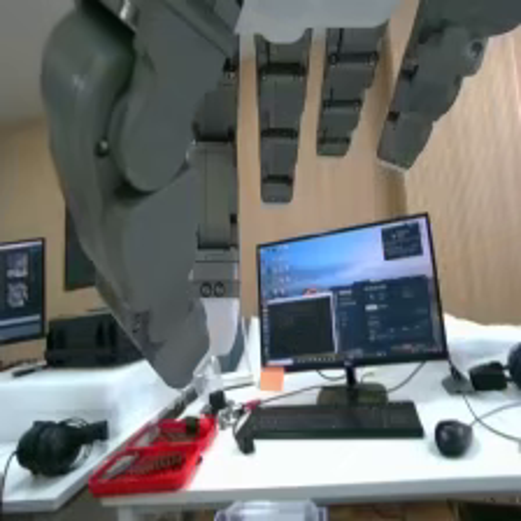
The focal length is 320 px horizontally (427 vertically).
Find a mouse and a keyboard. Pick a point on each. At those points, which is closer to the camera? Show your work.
Mouse: pixel (452, 436), depth: about 60.9 cm
Keyboard: pixel (394, 419), depth: about 74.3 cm
Comparison: 60.9 < 74.3
Closer: mouse
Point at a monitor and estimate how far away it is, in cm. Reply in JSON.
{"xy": [22, 263], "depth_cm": 163.2}
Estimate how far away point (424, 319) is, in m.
0.889
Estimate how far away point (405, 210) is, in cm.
235.7
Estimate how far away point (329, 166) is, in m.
2.680
